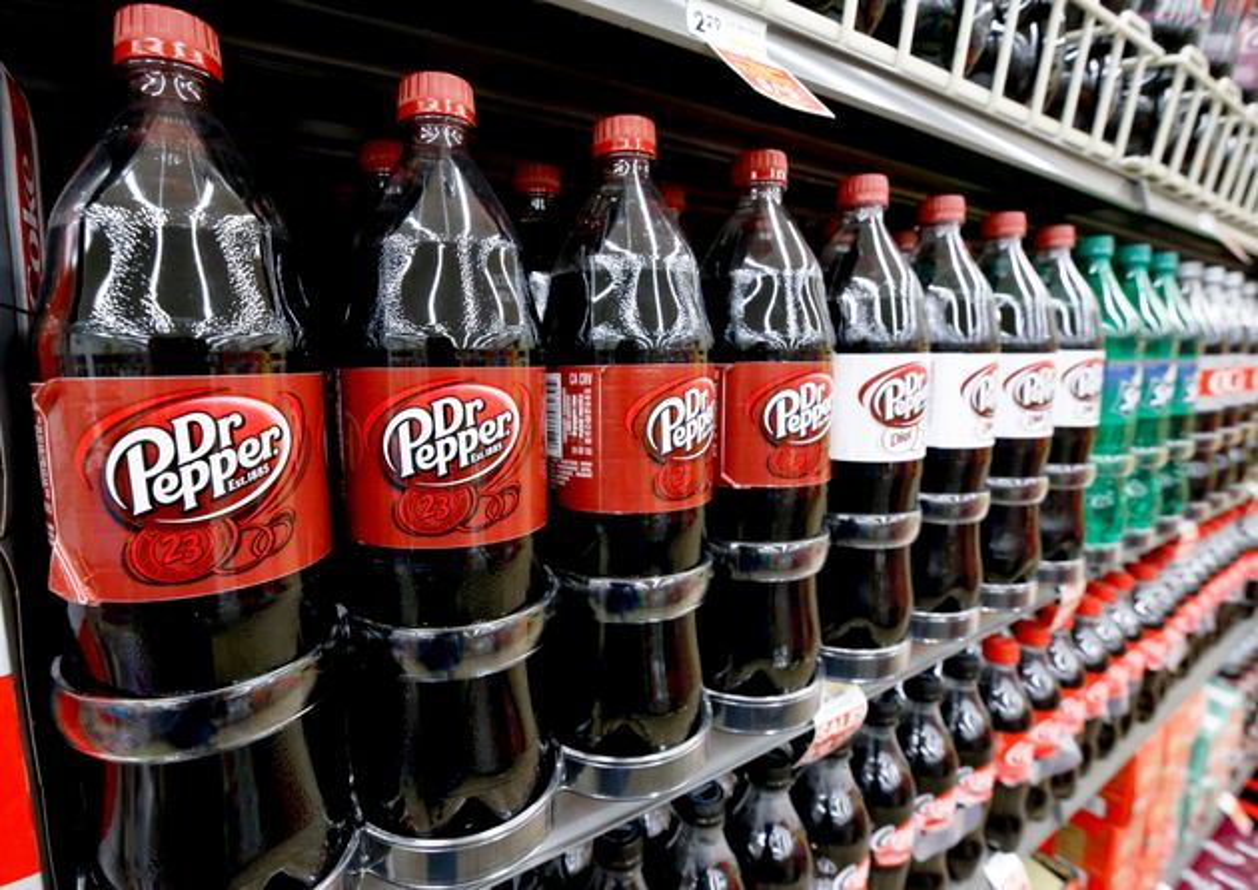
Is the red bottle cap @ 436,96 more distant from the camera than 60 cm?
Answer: No
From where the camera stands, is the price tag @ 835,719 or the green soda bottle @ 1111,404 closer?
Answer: The price tag
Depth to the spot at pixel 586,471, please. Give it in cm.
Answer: 34.1 cm
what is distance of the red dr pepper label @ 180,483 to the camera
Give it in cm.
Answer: 23.8 cm
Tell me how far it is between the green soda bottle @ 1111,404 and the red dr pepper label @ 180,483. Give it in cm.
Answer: 70.2 cm
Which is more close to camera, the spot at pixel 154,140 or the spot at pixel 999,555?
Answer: The spot at pixel 154,140
